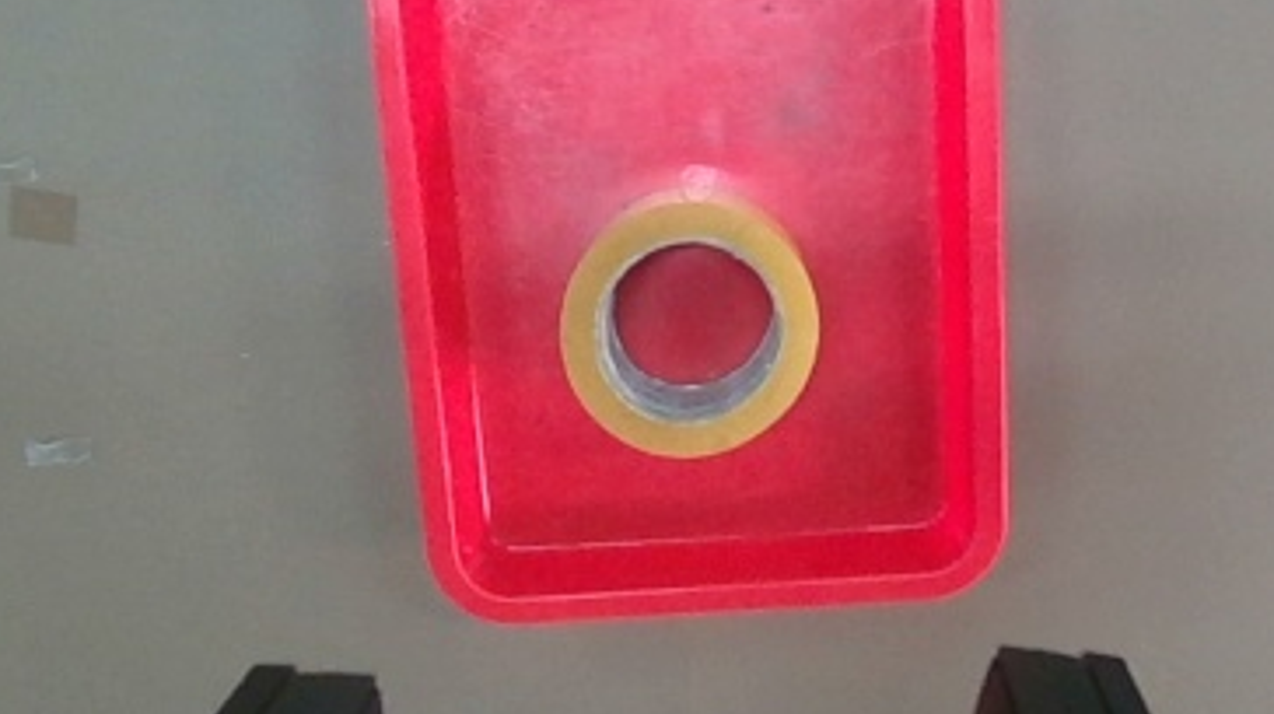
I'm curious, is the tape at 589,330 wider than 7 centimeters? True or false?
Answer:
true
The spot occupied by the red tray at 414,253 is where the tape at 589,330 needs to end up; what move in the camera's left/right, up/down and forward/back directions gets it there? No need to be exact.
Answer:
8 centimeters to the left, 3 centimeters up, 1 centimeter forward
